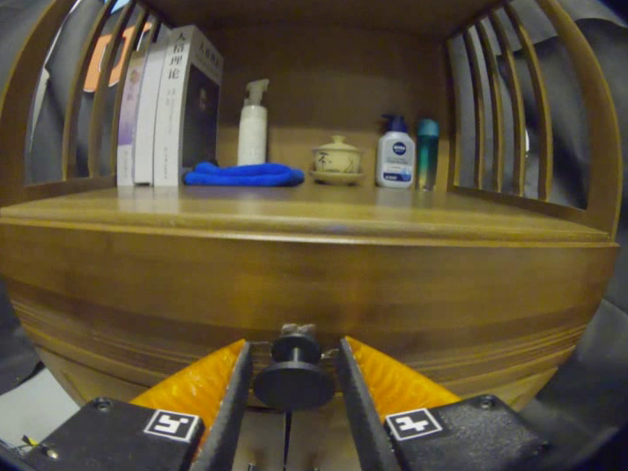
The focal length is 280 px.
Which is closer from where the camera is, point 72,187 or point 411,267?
point 411,267

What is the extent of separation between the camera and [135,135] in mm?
295

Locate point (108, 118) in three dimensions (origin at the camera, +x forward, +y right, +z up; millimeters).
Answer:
(277, -278, 184)

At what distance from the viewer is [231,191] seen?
256 mm

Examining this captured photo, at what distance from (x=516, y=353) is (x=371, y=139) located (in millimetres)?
414

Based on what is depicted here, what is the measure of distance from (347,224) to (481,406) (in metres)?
0.111

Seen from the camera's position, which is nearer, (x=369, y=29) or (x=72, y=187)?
(x=72, y=187)

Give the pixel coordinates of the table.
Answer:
[291,209]

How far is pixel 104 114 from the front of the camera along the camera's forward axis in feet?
0.870

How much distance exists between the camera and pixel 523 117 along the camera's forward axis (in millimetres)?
240

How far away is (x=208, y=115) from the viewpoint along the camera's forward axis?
387 millimetres

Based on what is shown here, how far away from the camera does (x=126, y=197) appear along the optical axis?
0.636ft

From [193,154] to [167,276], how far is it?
28.6 cm

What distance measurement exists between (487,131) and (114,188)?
52.1 centimetres

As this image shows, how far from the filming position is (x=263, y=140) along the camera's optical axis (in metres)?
0.411

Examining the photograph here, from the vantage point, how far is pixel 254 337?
14.8 centimetres

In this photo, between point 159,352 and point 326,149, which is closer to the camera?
point 159,352

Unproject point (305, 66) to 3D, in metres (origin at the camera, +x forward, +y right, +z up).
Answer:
(0.409, -0.011, 0.337)
